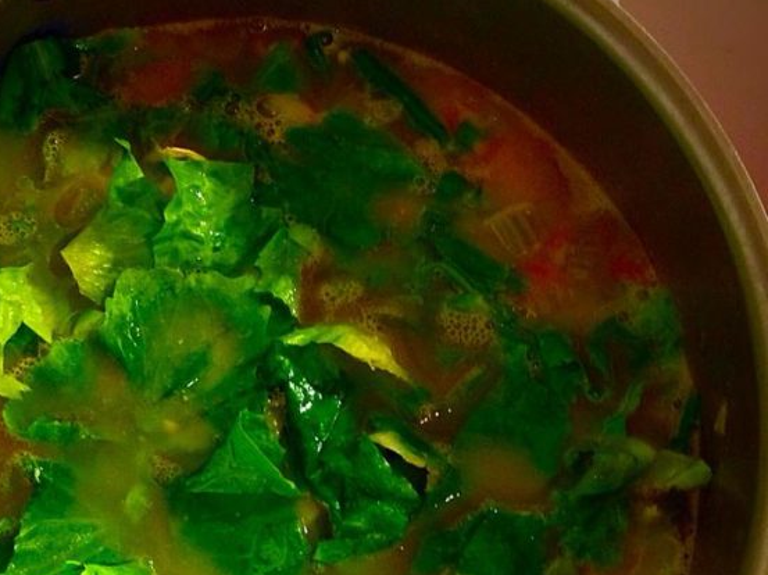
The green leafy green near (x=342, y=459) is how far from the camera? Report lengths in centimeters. 54.0 centimeters
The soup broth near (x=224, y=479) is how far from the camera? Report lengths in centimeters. 53.5 centimeters
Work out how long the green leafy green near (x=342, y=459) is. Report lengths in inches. 2.3 inches
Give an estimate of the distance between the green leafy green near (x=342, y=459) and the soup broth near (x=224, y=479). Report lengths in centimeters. 3.2 centimeters
